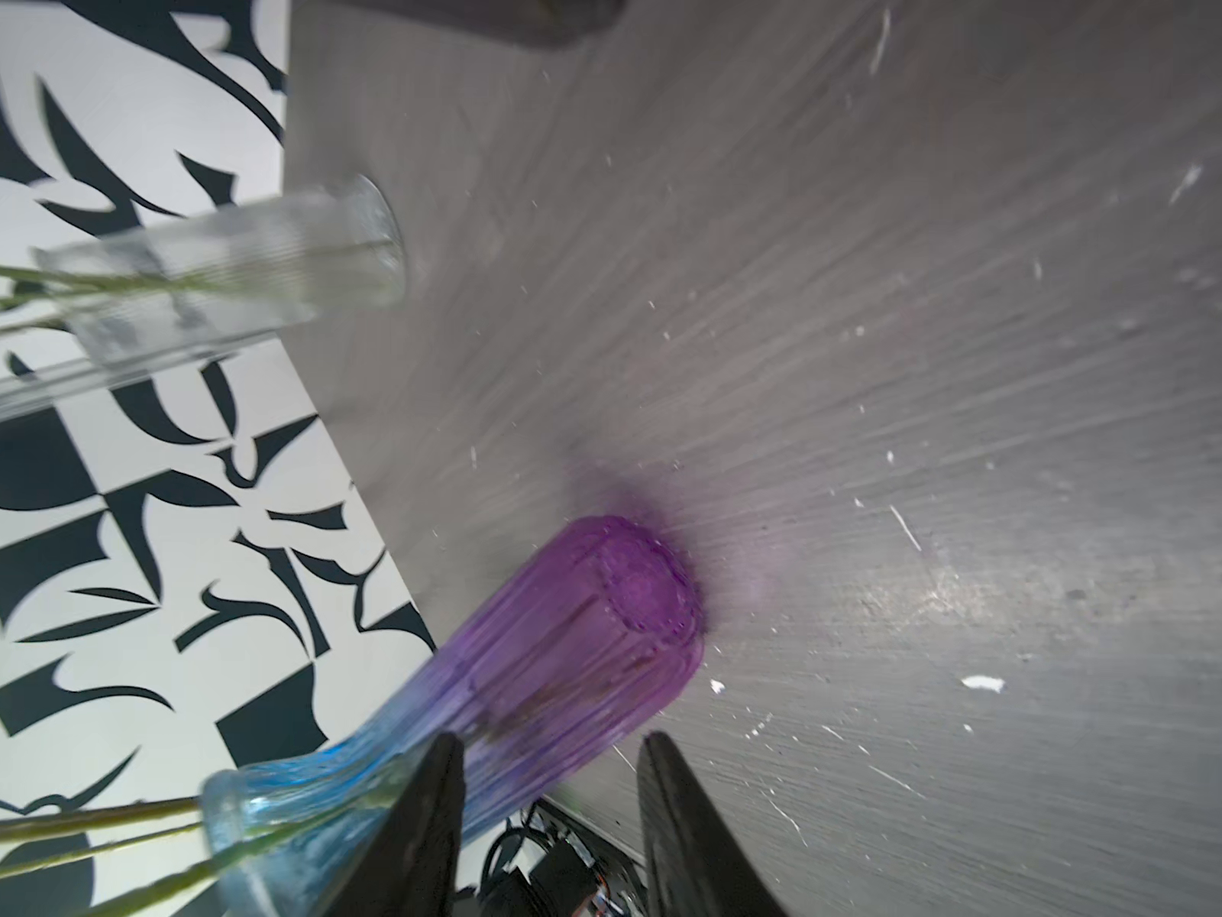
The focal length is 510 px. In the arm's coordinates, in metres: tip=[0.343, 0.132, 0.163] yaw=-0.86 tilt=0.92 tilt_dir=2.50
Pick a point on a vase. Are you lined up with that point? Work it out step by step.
Vase: pixel (512, 689)
Where the gripper would land if lowered vertically: (902, 447)
Gap right in the picture: about -0.078 m
Gap up in the picture: about -0.121 m
Picture right, in the arm's axes = (cos(yaw), sin(yaw)) = (cos(-0.86), sin(-0.86)) = (0.652, -0.758)
Picture up, in the arm's axes = (-sin(yaw), cos(yaw)) = (0.758, 0.652)
Move = gap right * picture right + gap up * picture up = -0.078 * (0.652, -0.758) + (-0.121) * (0.758, 0.652) = (-0.143, -0.020) m
Goal = tip + move = (0.343, 0.132) + (-0.143, -0.020) = (0.200, 0.112) m
Distance to move = sqrt((-0.143)^2 + (-0.020)^2) = 0.144 m
Lined up (within 0.02 m)? 0.144 >= 0.02, so no
